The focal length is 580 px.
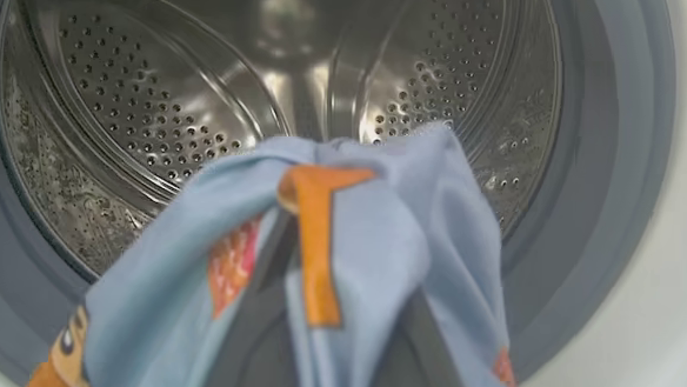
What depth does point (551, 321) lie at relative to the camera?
290 mm

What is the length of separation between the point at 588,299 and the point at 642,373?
65 millimetres

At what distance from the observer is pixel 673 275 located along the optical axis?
0.936 ft

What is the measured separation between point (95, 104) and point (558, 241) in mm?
408

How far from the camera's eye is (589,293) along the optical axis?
11.10 inches

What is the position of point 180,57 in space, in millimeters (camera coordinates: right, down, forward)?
(-145, -120, 501)

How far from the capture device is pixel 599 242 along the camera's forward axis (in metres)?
0.268

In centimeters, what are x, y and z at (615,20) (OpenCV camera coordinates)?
(10.2, -6.4, 21.0)

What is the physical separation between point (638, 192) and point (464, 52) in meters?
0.311

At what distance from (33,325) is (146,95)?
0.301m

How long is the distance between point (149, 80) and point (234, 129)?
88 millimetres

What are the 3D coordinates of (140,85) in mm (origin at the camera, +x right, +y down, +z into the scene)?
(-183, -96, 513)

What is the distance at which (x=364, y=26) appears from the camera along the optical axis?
0.501 metres

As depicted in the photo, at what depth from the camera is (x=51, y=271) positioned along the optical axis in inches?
11.57

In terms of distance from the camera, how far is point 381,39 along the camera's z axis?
511mm

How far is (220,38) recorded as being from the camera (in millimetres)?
492

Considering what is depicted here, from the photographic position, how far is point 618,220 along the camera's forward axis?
26.1 centimetres

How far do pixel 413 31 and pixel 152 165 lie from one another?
275mm
